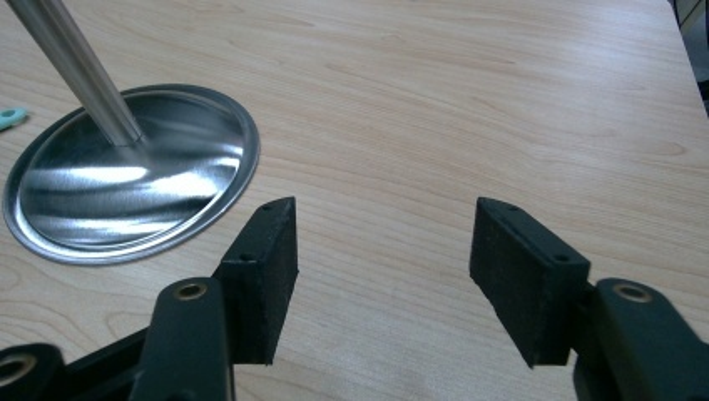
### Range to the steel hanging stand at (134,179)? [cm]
I'd say 20.6 centimeters.

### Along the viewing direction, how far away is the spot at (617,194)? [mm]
I'd estimate 214 millimeters.

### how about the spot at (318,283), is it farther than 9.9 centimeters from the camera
Yes.

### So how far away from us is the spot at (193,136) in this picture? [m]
0.229 meters or so.

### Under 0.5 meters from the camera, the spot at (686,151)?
Yes.

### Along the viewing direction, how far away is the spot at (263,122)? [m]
About 0.247 meters from the camera.

